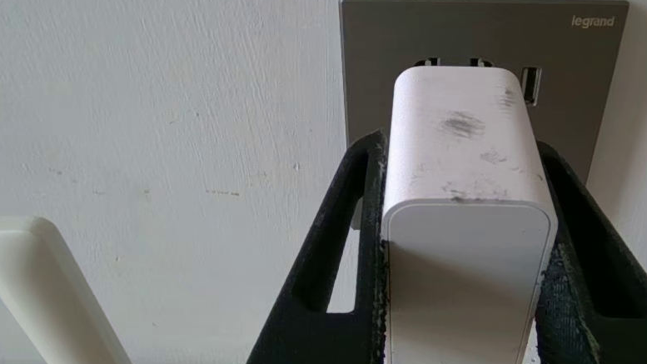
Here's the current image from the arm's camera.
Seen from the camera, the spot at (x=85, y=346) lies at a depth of 0.110 m.
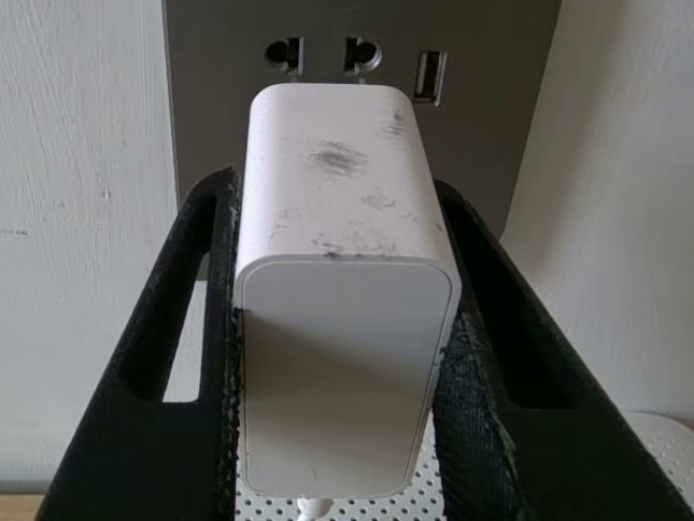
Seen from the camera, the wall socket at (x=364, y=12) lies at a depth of 0.148 m.
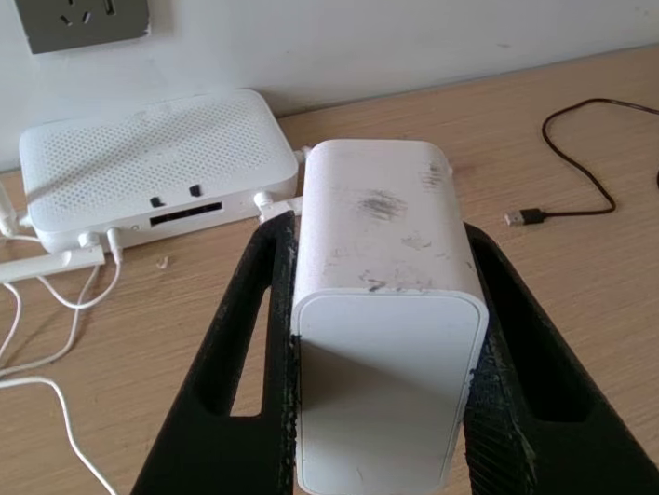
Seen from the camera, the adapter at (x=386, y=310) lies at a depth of 0.091 m.
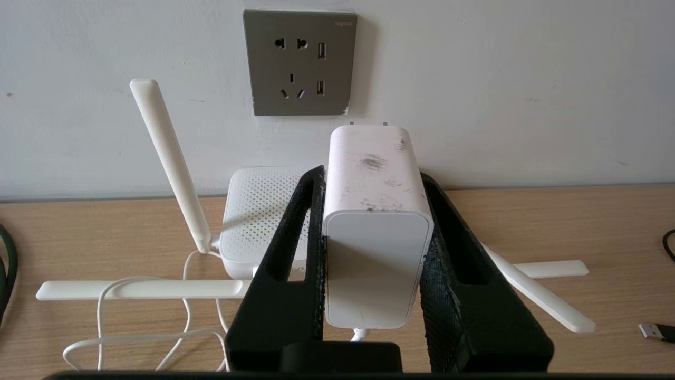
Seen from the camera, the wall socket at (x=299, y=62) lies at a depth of 0.276 m.
